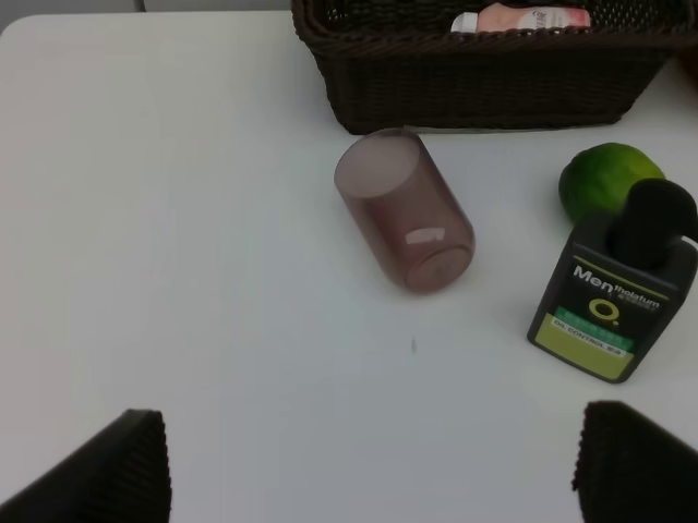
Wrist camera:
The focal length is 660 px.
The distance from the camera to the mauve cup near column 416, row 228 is 40.2 centimeters.
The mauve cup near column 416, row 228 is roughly 6.3 centimeters across.
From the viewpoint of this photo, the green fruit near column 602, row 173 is 44.3 centimeters away.
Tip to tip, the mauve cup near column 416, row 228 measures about 11.2 centimeters.
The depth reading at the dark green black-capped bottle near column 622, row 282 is 33.4 centimeters.
